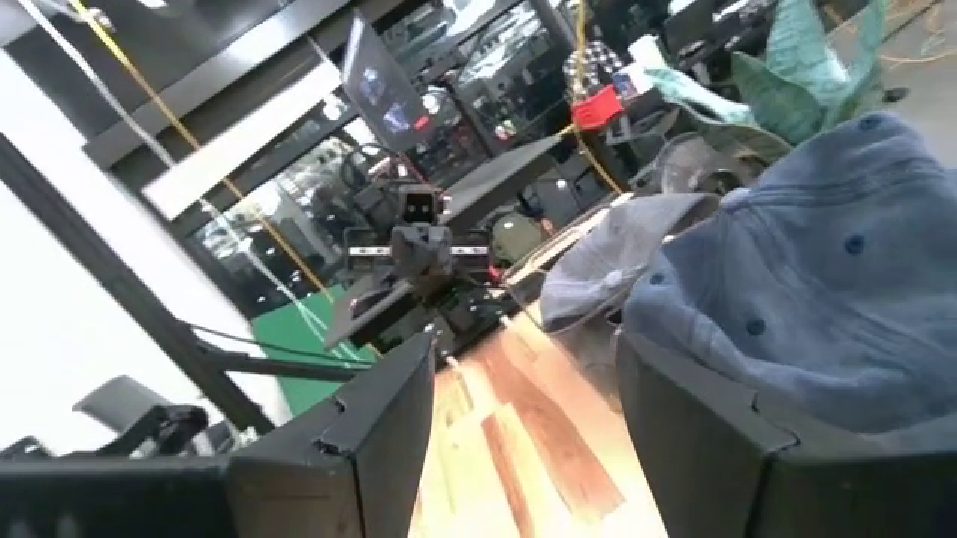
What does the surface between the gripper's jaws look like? It is a light wooden surface with some darker reddish-brown strips.
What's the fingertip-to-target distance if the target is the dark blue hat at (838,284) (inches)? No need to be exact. 8 inches.
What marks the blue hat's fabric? The blue hat has small, dark, round eyelets in its faded-looking fabric.
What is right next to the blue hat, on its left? A grey cap
